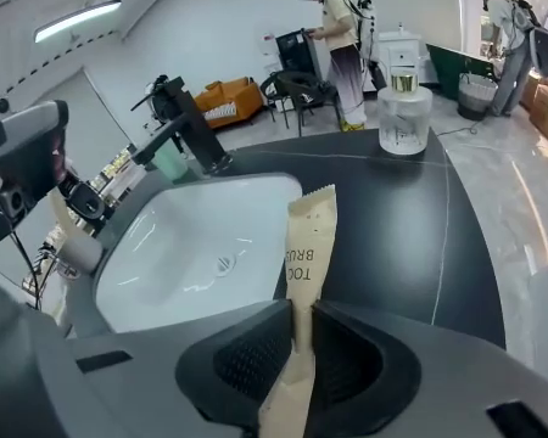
Operator: How much farther into the scene does the point at column 314, row 51 lie than the point at column 251, row 189 (centimetres)?
Robot: approximately 156.8 cm
Operator: What is the distance between the camera and the point at column 375, row 251 (centimetres)?
Robot: approximately 14.6 cm
Operator: From where this photo was taken, how far away is the point at column 393, row 291 (centimetres)?
Robot: approximately 12.1 cm
